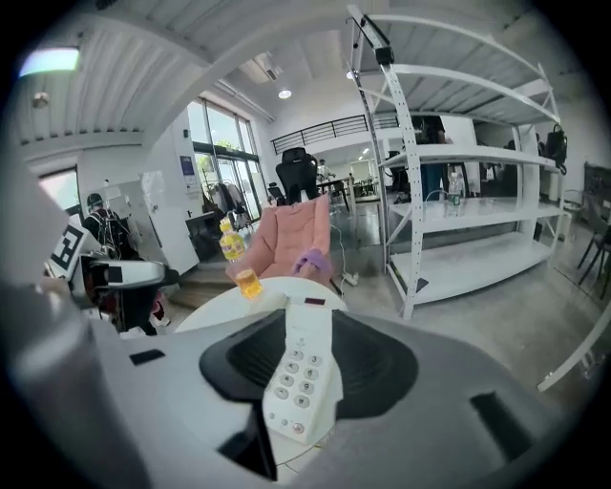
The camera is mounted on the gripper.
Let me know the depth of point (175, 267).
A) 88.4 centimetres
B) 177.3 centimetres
B
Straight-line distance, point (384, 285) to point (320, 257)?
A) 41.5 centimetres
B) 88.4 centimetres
B
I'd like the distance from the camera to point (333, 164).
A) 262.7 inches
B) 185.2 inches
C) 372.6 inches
A
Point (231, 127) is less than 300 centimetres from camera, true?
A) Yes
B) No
B
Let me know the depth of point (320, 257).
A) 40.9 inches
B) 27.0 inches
B
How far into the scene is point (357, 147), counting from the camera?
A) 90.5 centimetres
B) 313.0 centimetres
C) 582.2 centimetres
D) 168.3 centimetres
C
